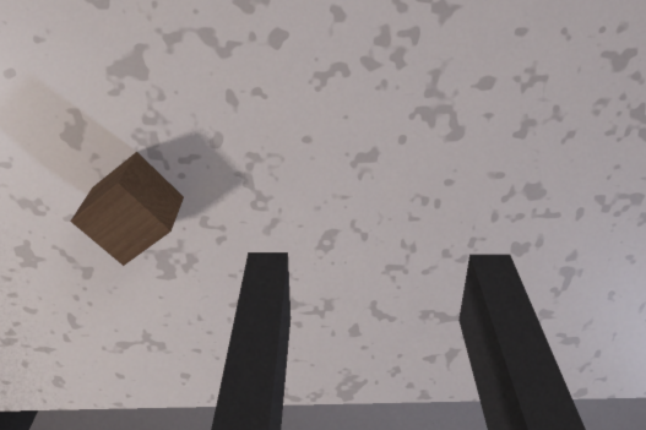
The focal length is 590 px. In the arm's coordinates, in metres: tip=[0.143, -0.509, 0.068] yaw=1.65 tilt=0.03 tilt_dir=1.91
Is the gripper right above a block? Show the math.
Block: at (129, 210)
Going straight down, the gripper lands at: (350, 106)
Error right in the image: about -0.080 m
Error up in the image: about -0.029 m
Image right, in the arm's axes = (cos(yaw), sin(yaw)) = (cos(1.65), sin(1.65)) = (-0.079, 0.997)
Image up, in the arm's axes = (-sin(yaw), cos(yaw)) = (-0.997, -0.079)
Move = error right * image right + error up * image up = -0.080 * (-0.079, 0.997) + (-0.029) * (-0.997, -0.079) = (0.035, -0.077) m
Target = tip + move = (0.143, -0.509) + (0.035, -0.077) = (0.178, -0.586) m
Length of the move = sqrt(0.035^2 + (-0.077)^2) = 0.085 m
Lined up (within 0.02 m)? 0.085 >= 0.02, so no
